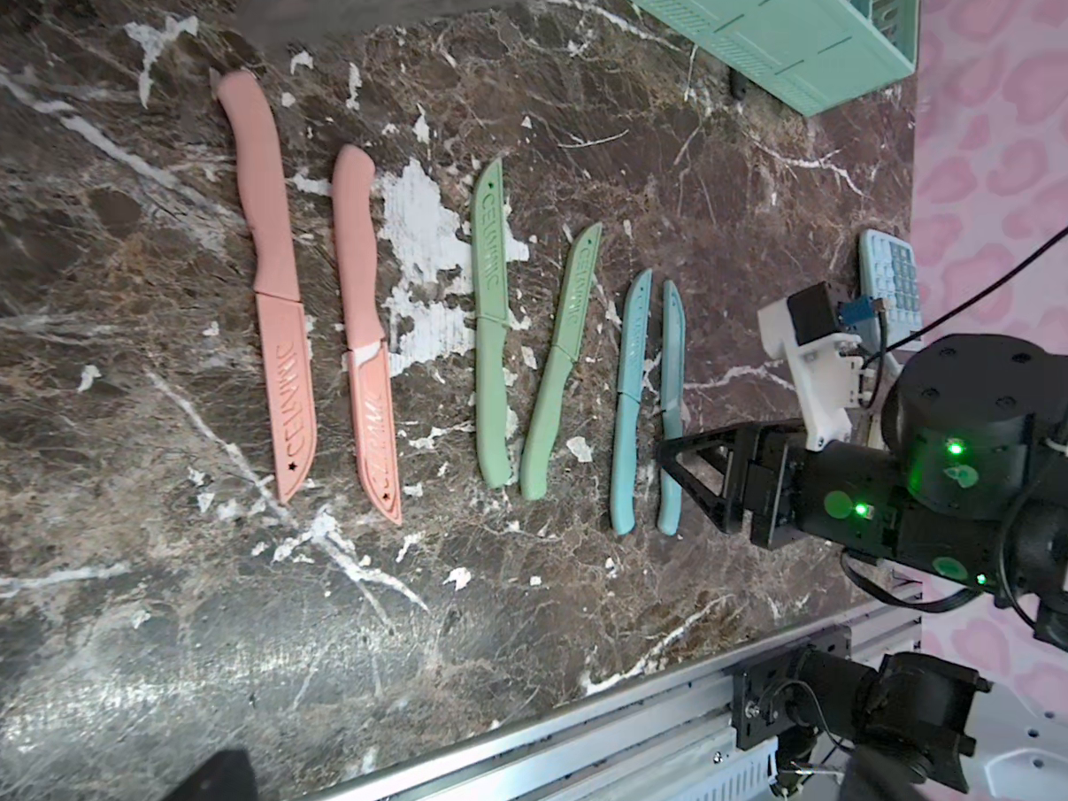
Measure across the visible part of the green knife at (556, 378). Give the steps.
Real size: about 16.6 cm
Edge pixels: (528, 499), (594, 223)
Size in pixels = sqrt((594 - 528)^2 + (499 - 223)^2) = 284 px
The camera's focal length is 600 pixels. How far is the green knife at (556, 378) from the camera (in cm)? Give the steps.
Distance from the camera = focal length * real size / size in pixels = 600 * 16.6 / 284 = 35.1 cm
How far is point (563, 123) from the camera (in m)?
0.358
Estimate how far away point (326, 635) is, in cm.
28.5
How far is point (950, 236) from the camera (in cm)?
75.9
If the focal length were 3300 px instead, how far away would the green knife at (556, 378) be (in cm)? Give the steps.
Distance from the camera = focal length * real size / size in pixels = 3300 * 16.6 / 284 = 192.9 cm
